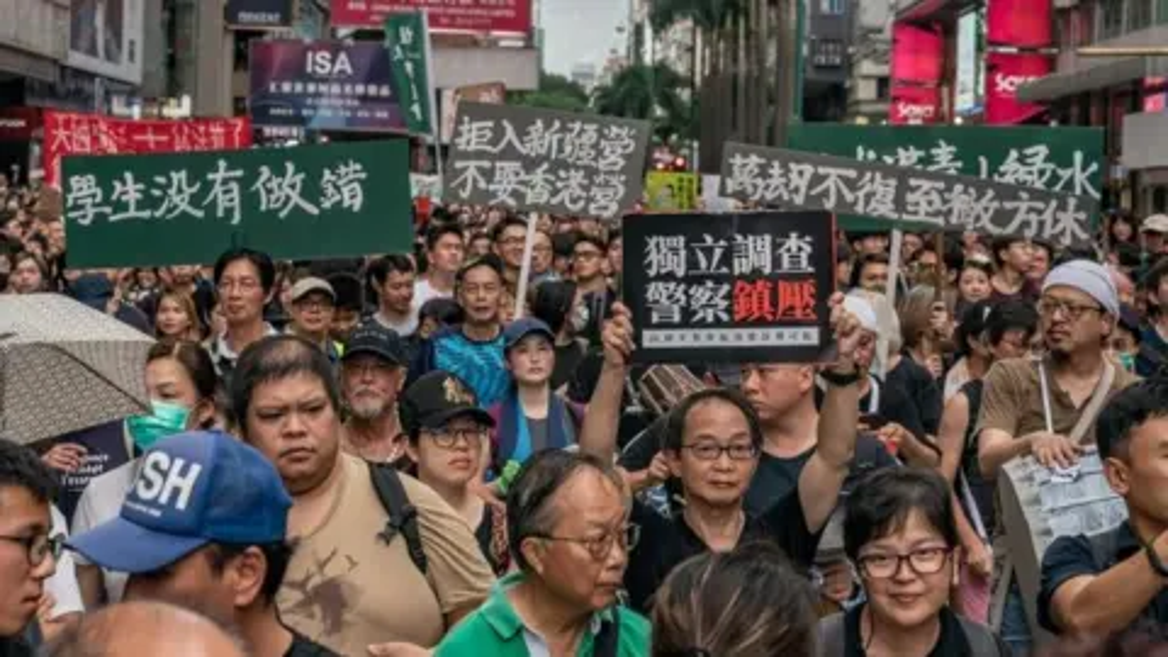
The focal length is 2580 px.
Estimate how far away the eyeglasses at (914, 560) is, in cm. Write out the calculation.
Edges: (858, 563), (949, 554)
Physical span ~ 18.7 cm
Span in the image = sqrt((949 - 858)**2 + (563 - 554)**2) = 91 px
Depth = focal length * physical span / span in the image = 2580 * 18.7 / 91 = 530.2 cm
